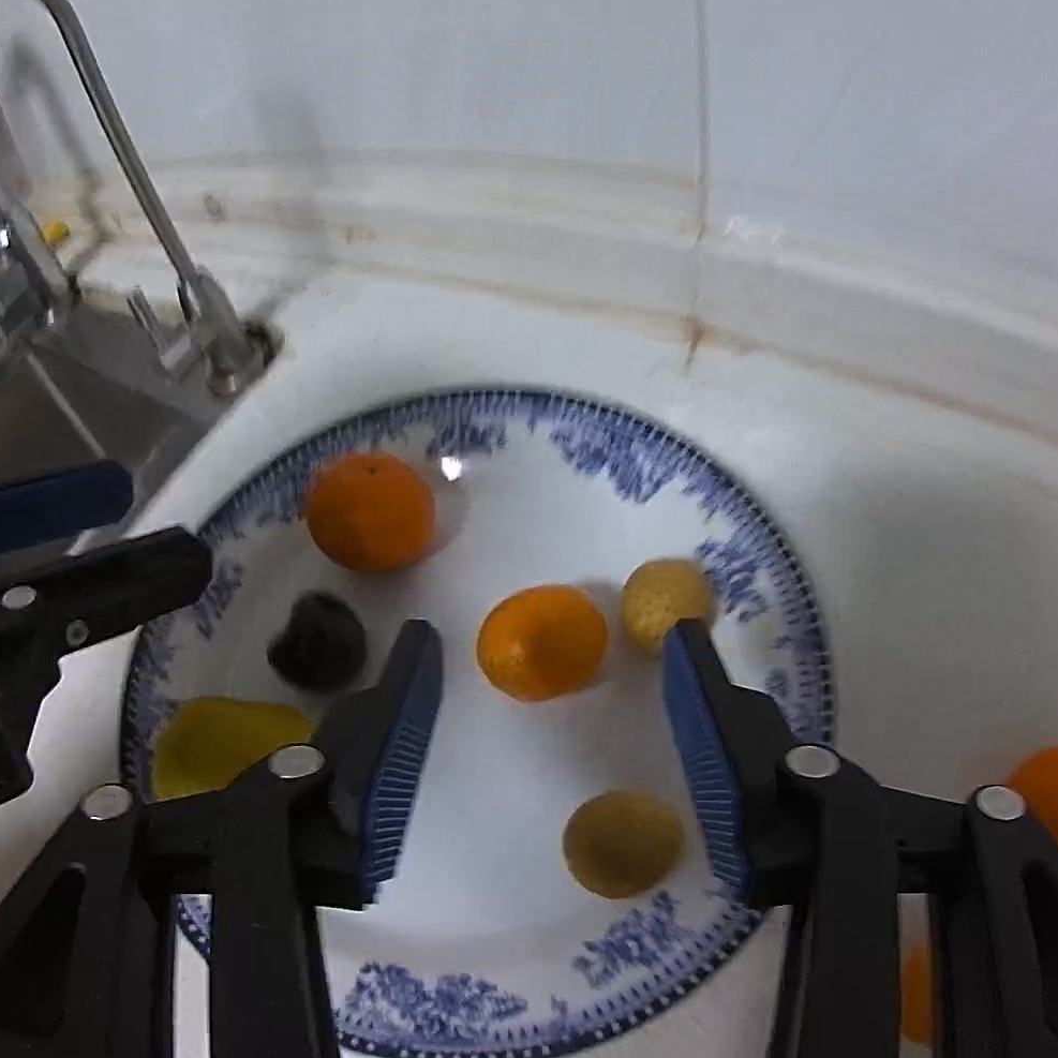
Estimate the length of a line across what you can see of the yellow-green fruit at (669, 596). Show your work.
True size ~ 2.5 cm
Endpoints: (623, 624), (703, 577)
Size in pixels = sqrt((703 - 623)**2 + (624 - 577)**2) = 93 px
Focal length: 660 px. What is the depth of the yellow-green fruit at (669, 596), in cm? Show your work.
Distance from the camera = focal length * true size / size in pixels = 660 * 2.5 / 93 = 17.7 cm
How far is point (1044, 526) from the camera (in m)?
0.188
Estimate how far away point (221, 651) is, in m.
0.193
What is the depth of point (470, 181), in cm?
27.8
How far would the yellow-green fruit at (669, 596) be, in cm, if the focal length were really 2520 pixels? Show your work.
Distance from the camera = focal length * true size / size in pixels = 2520 * 2.5 / 93 = 67.7 cm
